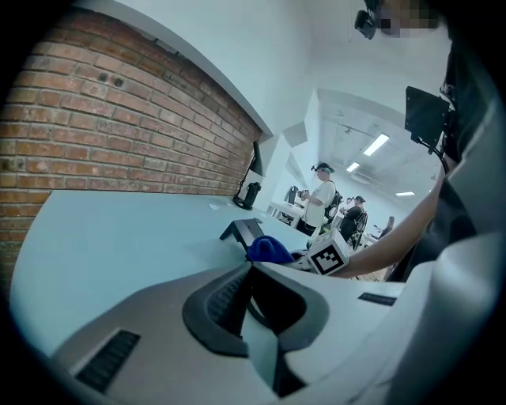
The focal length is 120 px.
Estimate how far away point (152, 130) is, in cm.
39.9
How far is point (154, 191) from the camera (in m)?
0.523
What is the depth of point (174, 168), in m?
0.570
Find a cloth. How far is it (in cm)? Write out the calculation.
Location: (266, 247)
Endpoints: (249, 247), (287, 251)
Apparent size = √((287 − 249)² + (251 − 247)²) = 38 px
Physical size ≈ 10.4 cm
Depth = focal length × physical size / apparent size = 120 × 10.4 / 38 = 32.8 cm
